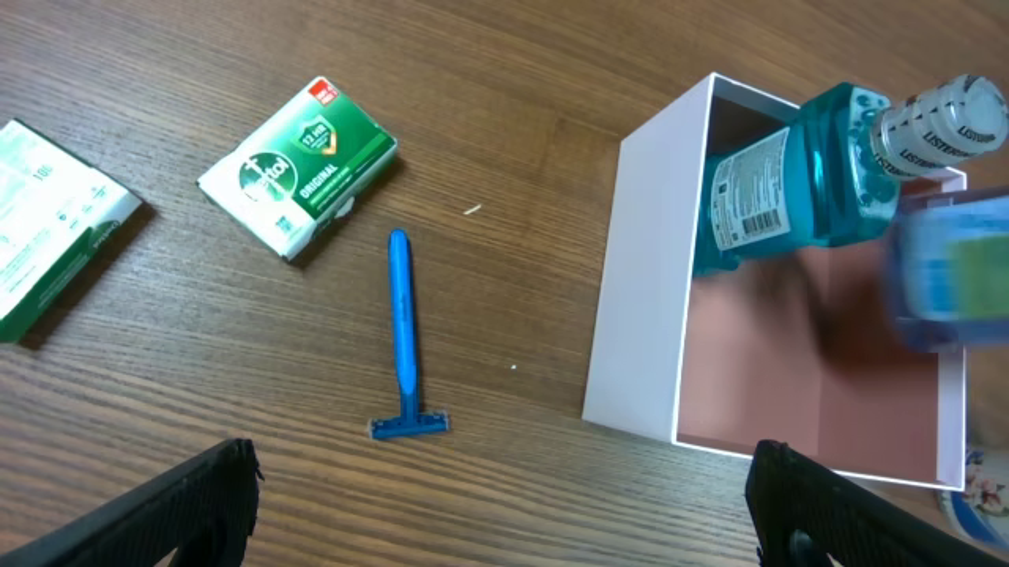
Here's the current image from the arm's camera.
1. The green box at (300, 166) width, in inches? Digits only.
2.3
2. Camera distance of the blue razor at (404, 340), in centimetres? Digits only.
27.6
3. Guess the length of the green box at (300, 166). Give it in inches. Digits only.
3.4
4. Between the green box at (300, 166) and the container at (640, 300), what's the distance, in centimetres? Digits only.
19.2
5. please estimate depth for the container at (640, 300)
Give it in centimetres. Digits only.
27.9
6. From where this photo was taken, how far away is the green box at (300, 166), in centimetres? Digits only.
26.0
